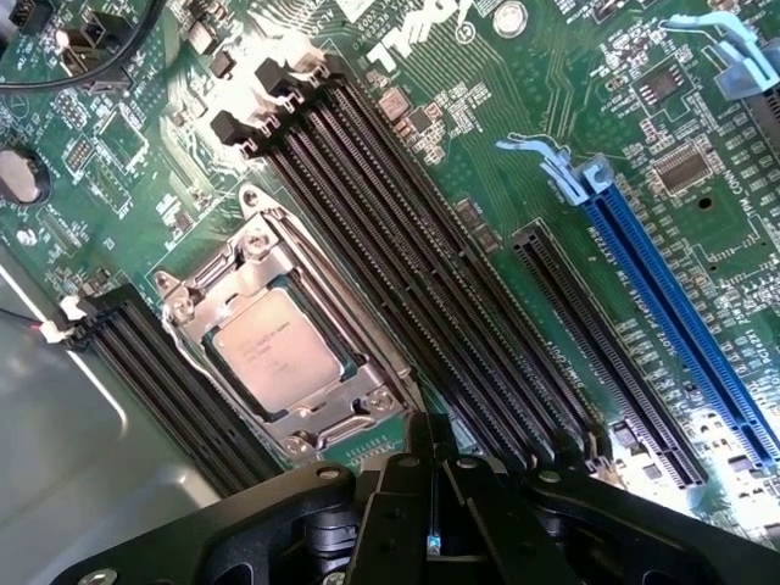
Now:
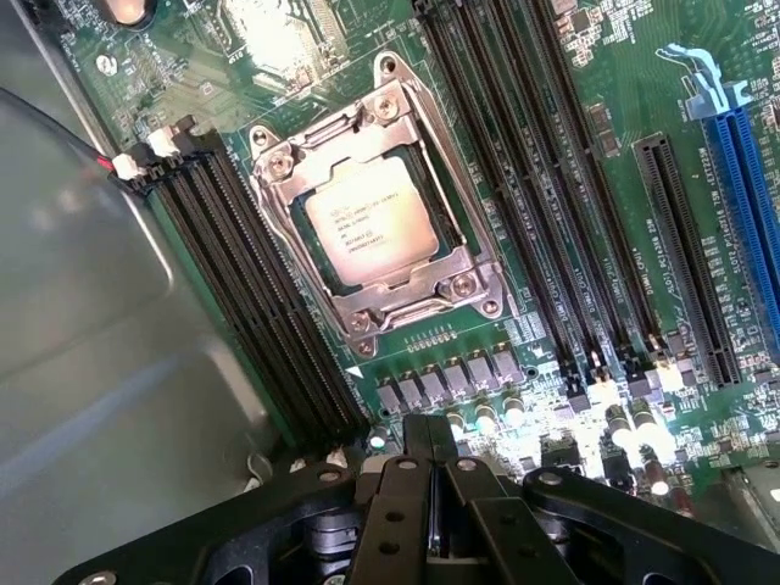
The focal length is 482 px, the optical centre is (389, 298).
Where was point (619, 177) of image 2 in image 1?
[510, 270]
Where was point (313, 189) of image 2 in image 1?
[216, 326]
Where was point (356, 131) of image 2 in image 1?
[237, 267]
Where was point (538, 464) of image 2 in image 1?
hidden
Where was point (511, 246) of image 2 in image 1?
[414, 358]
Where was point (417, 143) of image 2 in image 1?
[294, 270]
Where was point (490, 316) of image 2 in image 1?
hidden
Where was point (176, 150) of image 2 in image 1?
[83, 314]
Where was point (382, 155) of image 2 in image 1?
[265, 287]
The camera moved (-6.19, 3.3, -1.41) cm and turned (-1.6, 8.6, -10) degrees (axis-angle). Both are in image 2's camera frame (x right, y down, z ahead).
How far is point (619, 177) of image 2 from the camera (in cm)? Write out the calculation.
Match in image 1: (510, 270)
Lens distortion: small
Without the rotation = (510, 270) rotated by (1.6, -8.6, 10) degrees = (440, 272)
Disparity in x = 440 - 619 = -179 px
Pixels from centre = 440 - 389 = 51 px
Depth = (focal length * move right - pixels from centre * move ahead) / disparity = (482 * (-6.19) - 51 * (-1.41)) / (-179) = (-2983.58 - (-71.91)) / (-179) = -2911.67 / (-179) = 16.3 cm
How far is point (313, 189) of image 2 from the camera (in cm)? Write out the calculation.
Match in image 1: (216, 326)
Lens distortion: small
Without the rotation = (216, 326) rotated by (1.6, -8.6, 10) degrees = (128, 275)
Disparity in x = 128 - 313 = -185 px
Pixels from centre = 128 - 389 = -261 px
Depth = (focal length * move right - pixels from centre * move ahead) / disparity = (482 * (-6.19) - (-261) * (-1.41)) / (-185) = (-2983.58 - 368.01) / (-185) = -3351.59 / (-185) = 18.1 cm
